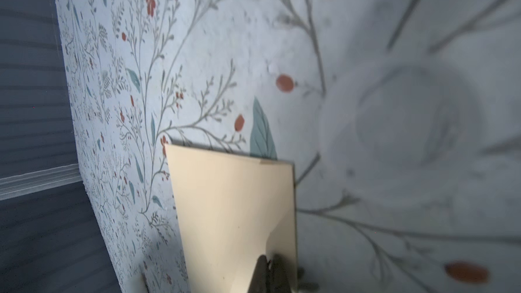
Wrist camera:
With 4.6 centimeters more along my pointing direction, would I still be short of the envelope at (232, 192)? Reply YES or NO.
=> NO
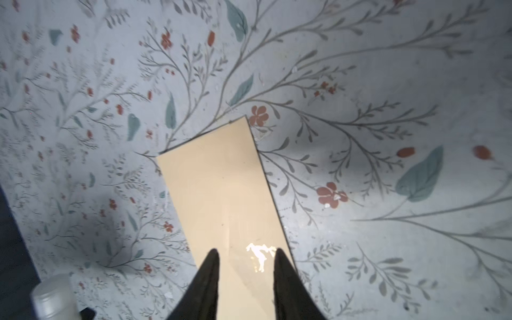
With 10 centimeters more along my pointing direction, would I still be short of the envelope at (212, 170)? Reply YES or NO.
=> NO
